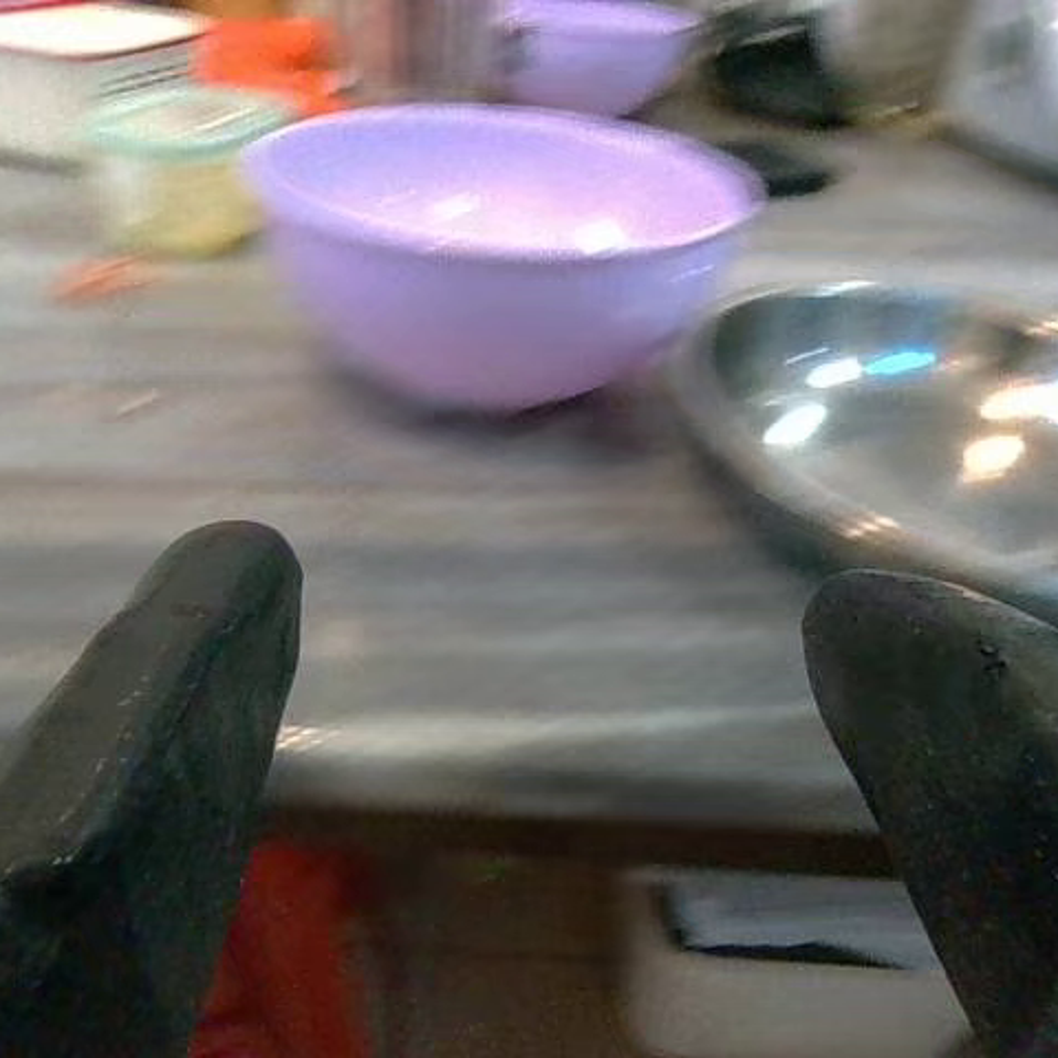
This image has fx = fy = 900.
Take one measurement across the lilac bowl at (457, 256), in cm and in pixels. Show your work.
Physical span ≈ 12.0 cm
Opposite edges: (276, 256), (732, 256)
Span in the image = 732 - 276 = 456 px
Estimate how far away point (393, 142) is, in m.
0.285
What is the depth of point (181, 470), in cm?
22.1
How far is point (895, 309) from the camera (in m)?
0.274
